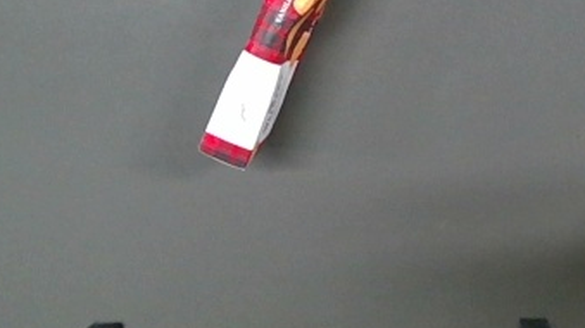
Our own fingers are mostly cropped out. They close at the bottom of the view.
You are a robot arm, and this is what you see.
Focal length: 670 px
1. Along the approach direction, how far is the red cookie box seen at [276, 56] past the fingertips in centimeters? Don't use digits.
Thirty-seven centimetres
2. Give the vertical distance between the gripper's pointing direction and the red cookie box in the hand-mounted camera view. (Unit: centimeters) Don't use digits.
Three centimetres up
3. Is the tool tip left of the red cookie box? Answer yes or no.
No
